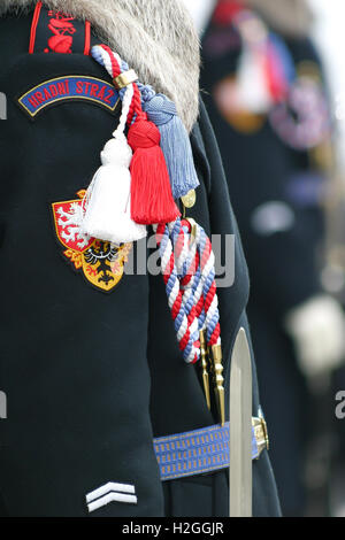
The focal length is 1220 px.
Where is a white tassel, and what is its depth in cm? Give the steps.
Location: (113, 191)
Edges: (108, 240), (131, 85)
Size in pixels = sqrt((131 - 108)^2 + (240 - 85)^2) = 157 px
True size: about 14.8 cm
Distance from the camera = focal length * true size / size in pixels = 1220 * 14.8 / 157 = 115.0 cm
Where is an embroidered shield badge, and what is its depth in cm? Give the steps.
Location: (87, 247)
Edges: (54, 202), (116, 284)
Size in pixels = sqrt((116 - 54)^2 + (284 - 202)^2) = 103 px
True size: about 9.8 cm
Distance from the camera = focal length * true size / size in pixels = 1220 * 9.8 / 103 = 116.1 cm
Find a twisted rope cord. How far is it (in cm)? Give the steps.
Location: (175, 243)
Edges: (108, 47), (209, 344)
Size in pixels = sqrt((209 - 108)^2 + (344 - 47)^2) = 314 px
True size: about 31.7 cm
Distance from the camera = focal length * true size / size in pixels = 1220 * 31.7 / 314 = 123.2 cm
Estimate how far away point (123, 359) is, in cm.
115.5
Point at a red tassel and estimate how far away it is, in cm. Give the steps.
Location: (150, 177)
Edges: (142, 116), (156, 223)
Size in pixels = sqrt((156 - 142)^2 + (223 - 116)^2) = 108 px
True size: about 10.4 cm
Distance from the camera = focal length * true size / size in pixels = 1220 * 10.4 / 108 = 117.5 cm
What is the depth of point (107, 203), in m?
1.146
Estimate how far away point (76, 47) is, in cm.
118.2
